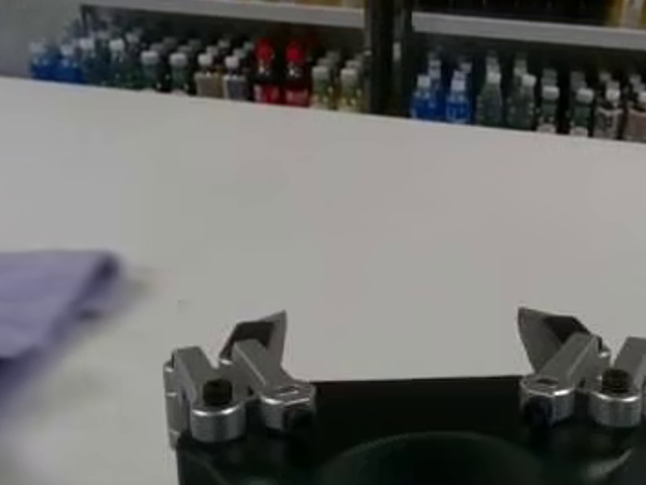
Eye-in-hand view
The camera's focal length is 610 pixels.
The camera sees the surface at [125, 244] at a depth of 45.8 centimeters.
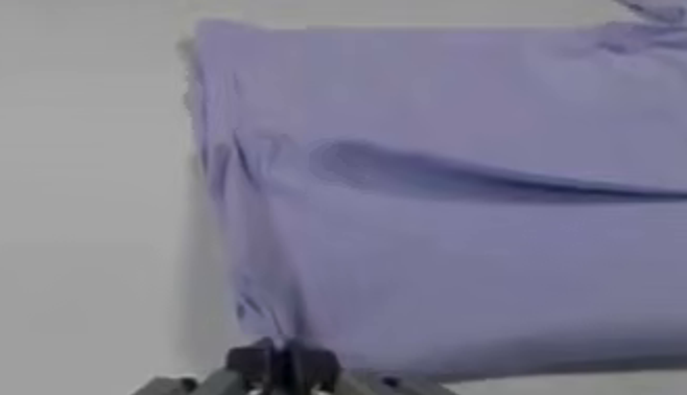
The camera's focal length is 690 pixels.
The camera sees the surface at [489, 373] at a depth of 25.7 centimeters.
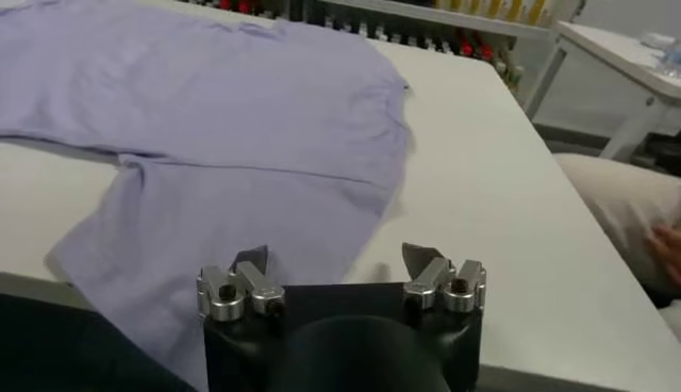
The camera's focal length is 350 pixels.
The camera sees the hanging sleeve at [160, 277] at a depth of 21.2 centimeters.
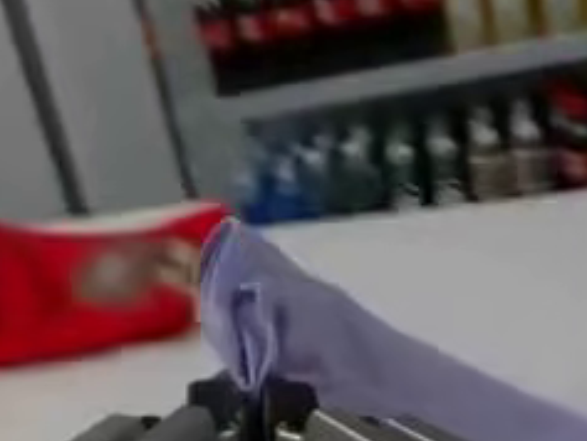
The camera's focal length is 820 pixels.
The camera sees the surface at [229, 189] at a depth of 157.2 centimeters.
